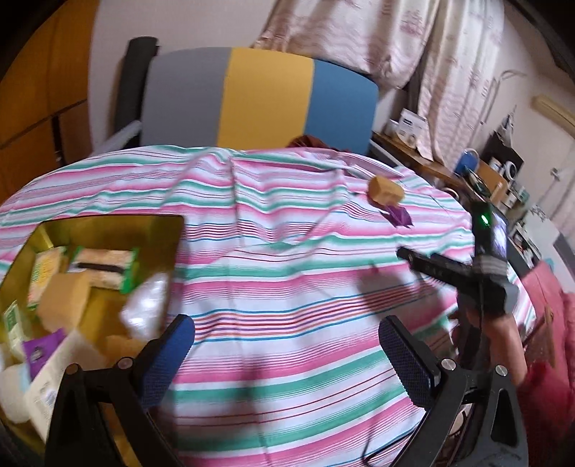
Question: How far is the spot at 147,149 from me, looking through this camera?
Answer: I'd estimate 400 mm.

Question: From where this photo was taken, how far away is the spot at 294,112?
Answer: 839 mm, roughly.

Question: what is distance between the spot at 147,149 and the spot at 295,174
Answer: They're about 357 mm apart.

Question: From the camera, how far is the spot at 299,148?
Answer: I'd estimate 550 mm.

